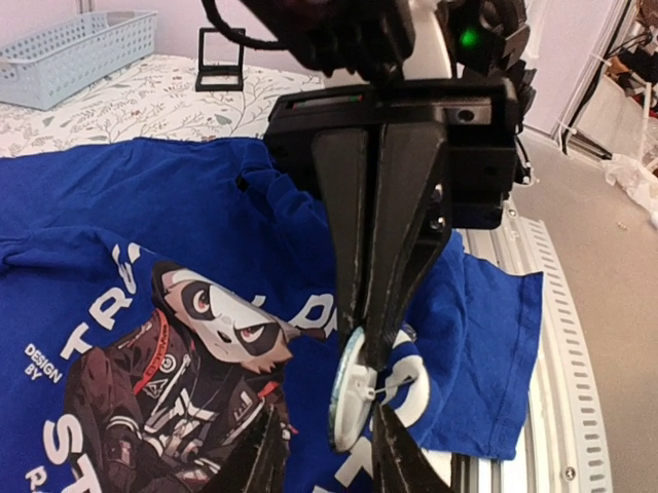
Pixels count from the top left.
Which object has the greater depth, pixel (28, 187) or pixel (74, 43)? pixel (74, 43)
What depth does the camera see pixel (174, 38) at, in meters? 0.574 metres
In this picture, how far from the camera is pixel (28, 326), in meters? 0.174 metres
